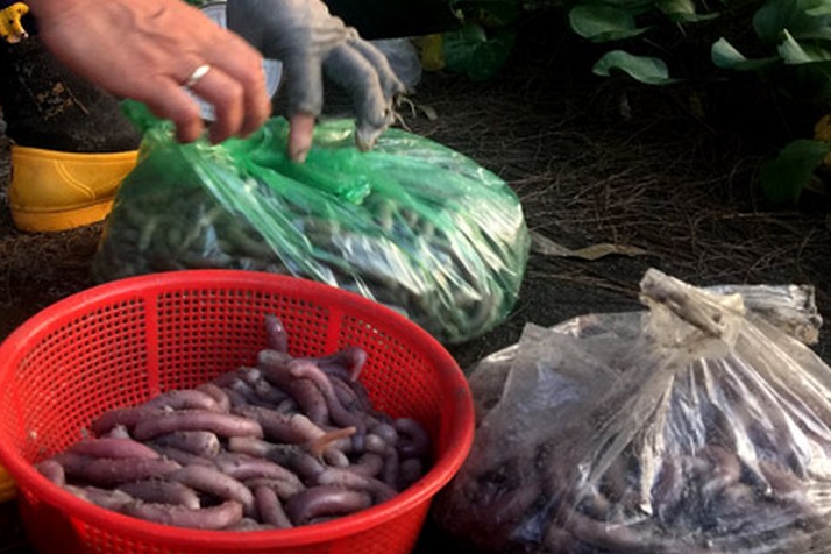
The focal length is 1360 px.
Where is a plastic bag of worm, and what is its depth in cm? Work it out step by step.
Location: (327, 219)
Endpoints: (119, 189), (525, 248)
Size in the image = √((525 - 119)² + (248 - 189)²) = 410 px
True size ≈ 29.9 cm
Depth = focal length · true size / size in the image = 1360 · 29.9 / 410 = 99.2 cm
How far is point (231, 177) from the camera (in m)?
0.98
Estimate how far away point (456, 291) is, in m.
0.98
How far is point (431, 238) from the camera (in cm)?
97.9
